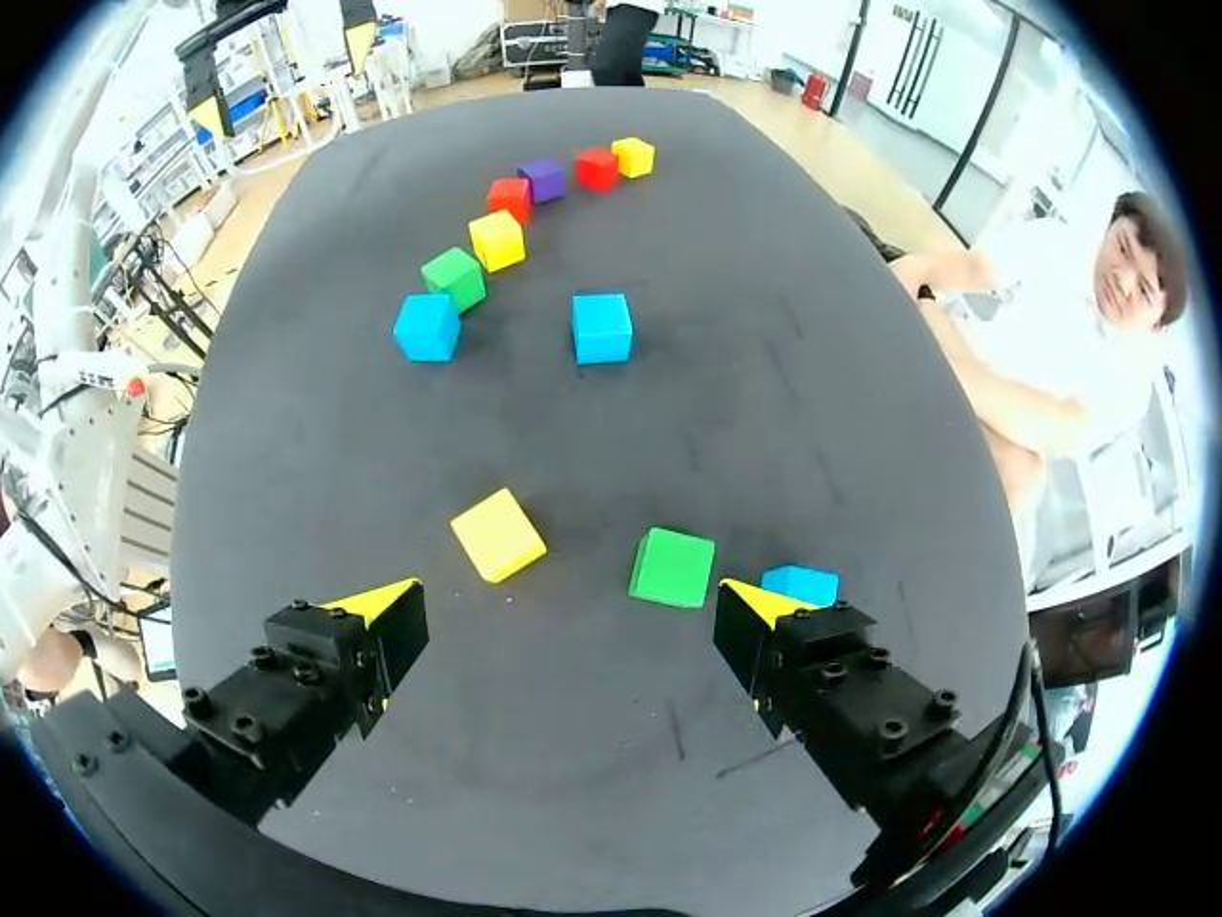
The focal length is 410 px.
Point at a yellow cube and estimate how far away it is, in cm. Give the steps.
Pixel: (493, 530)
Edge pixels: (478, 505), (518, 568)
Size in pixels = √((518 − 478)² + (568 − 505)²) = 75 px
True size ≈ 3.2 cm
Distance = focal length × true size ÷ size in pixels = 410 × 3.2 ÷ 75 = 17.5 cm
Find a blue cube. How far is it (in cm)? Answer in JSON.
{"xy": [600, 316], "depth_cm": 21.5}
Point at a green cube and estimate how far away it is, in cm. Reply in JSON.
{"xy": [673, 568], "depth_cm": 16.2}
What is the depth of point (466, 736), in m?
0.152
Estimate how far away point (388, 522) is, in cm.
19.5
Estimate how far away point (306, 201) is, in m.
0.333
